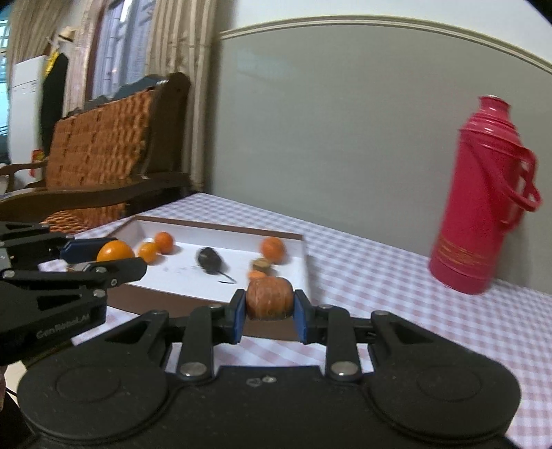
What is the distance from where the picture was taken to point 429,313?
12.71 inches

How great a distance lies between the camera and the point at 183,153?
2.586 ft

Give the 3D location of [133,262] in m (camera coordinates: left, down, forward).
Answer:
(0.105, 0.022, 0.177)

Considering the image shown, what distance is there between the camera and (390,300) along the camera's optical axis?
35.7 centimetres

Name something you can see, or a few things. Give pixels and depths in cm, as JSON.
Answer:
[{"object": "pink-and-white checked tablecloth", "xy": [397, 276], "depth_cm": 42.2}, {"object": "thin stalk", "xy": [209, 260], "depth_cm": 38.1}]

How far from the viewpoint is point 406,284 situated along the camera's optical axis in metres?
0.401

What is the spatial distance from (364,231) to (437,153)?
26.5 centimetres

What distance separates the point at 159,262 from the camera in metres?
0.395

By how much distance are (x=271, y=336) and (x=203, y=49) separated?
0.822 meters

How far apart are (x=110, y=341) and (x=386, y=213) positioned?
607mm

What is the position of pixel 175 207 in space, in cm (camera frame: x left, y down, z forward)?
(25.6, -7.2, 65.9)

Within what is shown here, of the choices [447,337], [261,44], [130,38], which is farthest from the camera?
[130,38]

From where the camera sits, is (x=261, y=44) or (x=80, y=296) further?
(x=261, y=44)

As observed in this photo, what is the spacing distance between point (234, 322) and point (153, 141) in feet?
2.438

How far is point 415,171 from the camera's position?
50.3 centimetres

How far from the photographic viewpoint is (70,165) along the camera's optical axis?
1021 millimetres

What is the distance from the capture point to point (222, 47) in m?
0.670

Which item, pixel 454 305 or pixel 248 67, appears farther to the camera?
pixel 248 67
